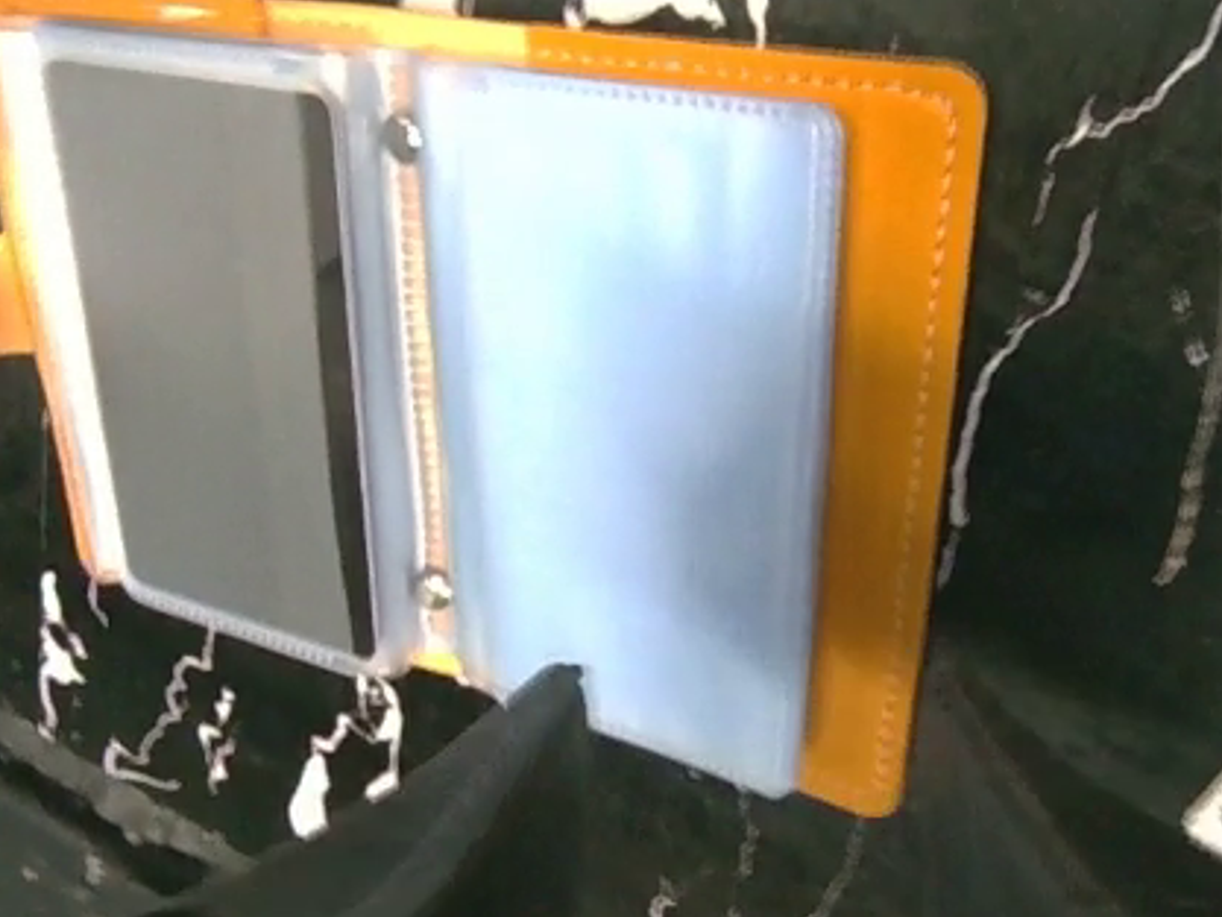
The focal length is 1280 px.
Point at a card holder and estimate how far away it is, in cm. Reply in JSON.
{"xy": [484, 291], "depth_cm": 17.1}
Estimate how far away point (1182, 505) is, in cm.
16.0
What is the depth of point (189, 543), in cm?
21.0
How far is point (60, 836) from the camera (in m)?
0.29
